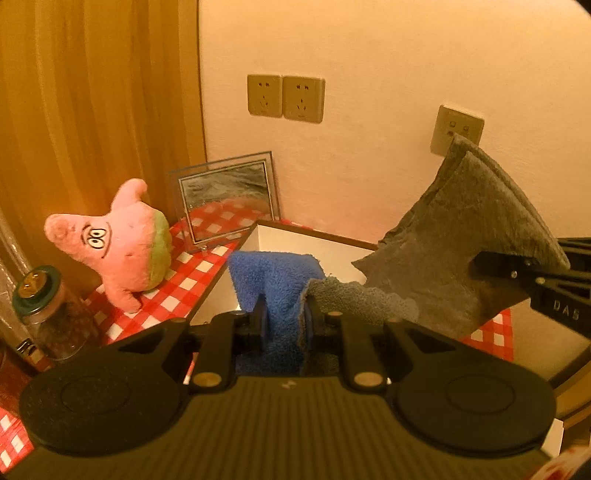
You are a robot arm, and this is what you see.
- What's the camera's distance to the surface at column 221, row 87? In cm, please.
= 54.8
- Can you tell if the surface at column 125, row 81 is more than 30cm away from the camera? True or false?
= True
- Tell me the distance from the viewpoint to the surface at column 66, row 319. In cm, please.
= 29.6
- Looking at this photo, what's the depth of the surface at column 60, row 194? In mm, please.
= 342
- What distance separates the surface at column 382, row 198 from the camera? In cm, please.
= 52.6
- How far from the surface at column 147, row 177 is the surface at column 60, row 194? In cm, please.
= 20.8
